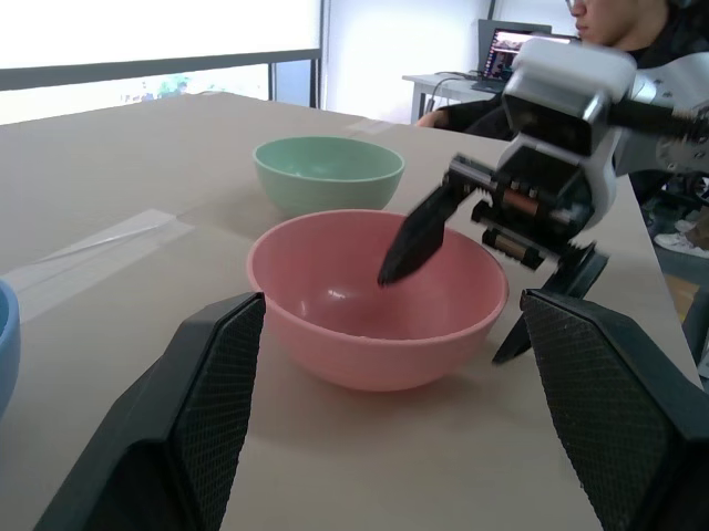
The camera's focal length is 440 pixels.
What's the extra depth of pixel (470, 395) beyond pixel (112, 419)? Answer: Approximately 17.6 cm.
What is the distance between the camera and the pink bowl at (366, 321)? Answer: Approximately 27.5 cm.
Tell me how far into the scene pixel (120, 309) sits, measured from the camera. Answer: Approximately 28.8 cm.
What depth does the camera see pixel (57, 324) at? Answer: Approximately 27.0 cm.
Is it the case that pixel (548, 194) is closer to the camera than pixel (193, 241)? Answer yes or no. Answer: Yes.
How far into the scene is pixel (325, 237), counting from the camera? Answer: Approximately 28.5 cm.
